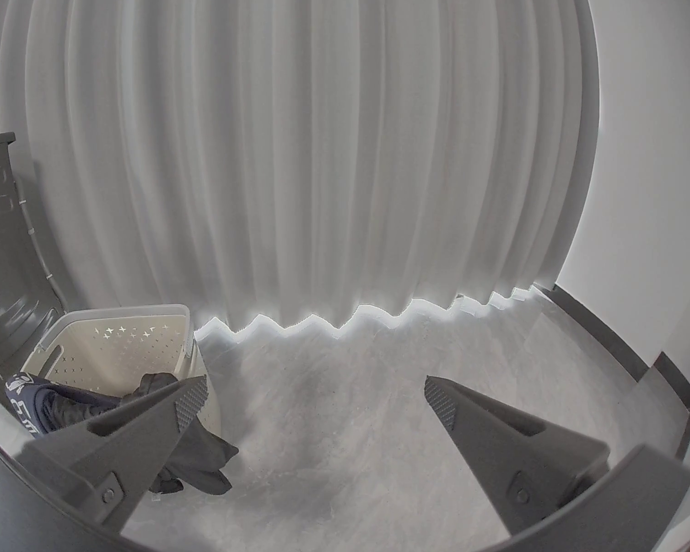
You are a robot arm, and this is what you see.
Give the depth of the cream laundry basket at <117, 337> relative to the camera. Somewhere near 16.4in.
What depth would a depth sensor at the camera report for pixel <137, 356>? 18.1in.
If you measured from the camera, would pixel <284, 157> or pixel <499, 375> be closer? Pixel <284, 157> is closer to the camera.
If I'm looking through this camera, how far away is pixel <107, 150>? 17.4in or so.
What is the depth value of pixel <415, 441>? Pixel <415, 441> sits about 22.5in away.
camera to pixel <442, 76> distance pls About 20.9in.
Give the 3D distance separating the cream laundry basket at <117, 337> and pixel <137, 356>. They're about 3.0in apart.
